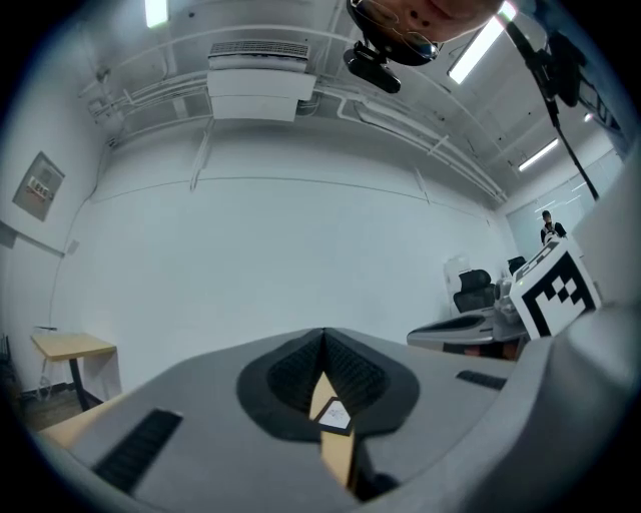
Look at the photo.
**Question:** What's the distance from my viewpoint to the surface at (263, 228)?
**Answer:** 88.5 centimeters

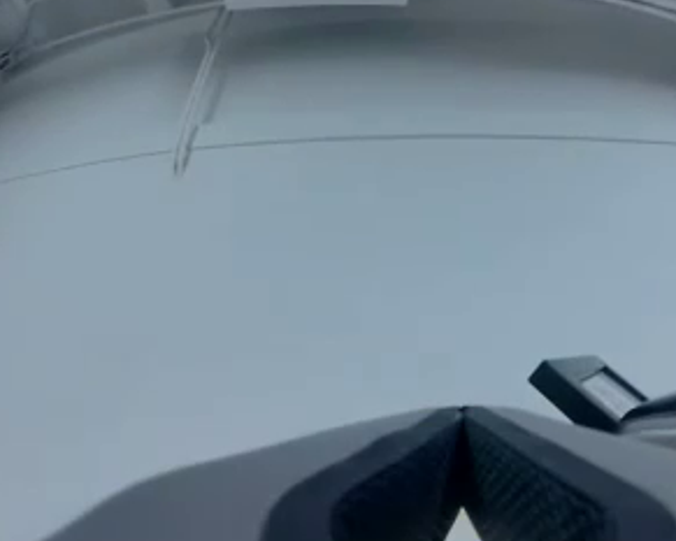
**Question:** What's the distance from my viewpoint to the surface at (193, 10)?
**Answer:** 137.0 centimeters

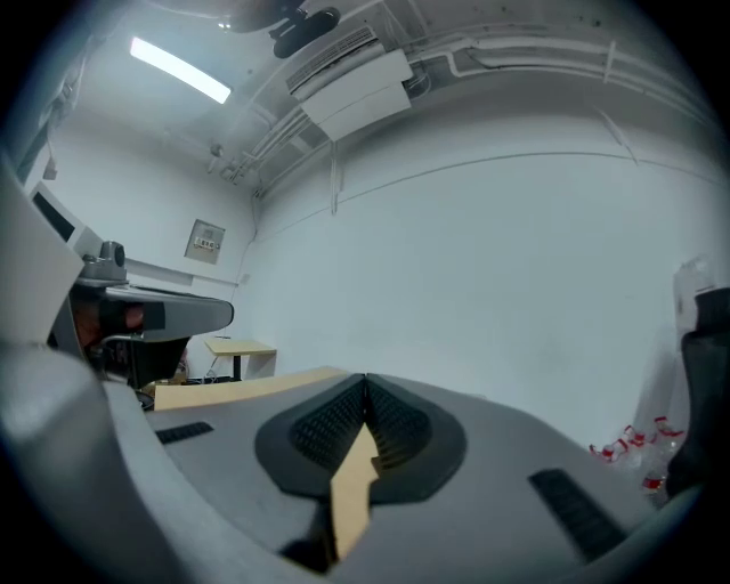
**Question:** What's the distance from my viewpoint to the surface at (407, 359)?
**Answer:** 78.9 centimeters

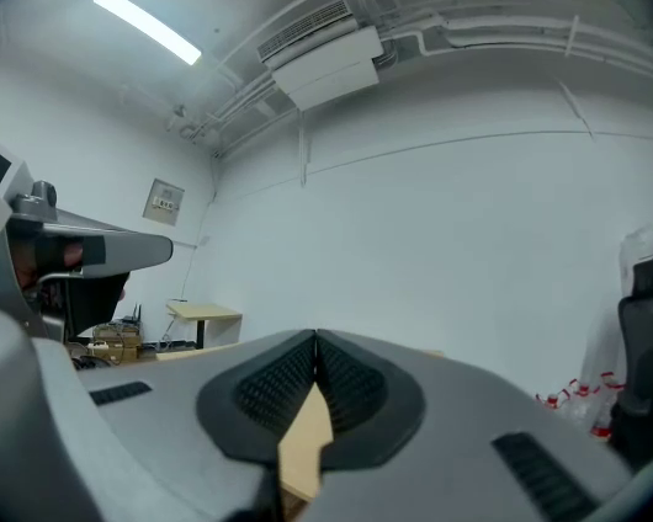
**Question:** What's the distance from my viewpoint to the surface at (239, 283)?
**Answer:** 156.1 centimeters

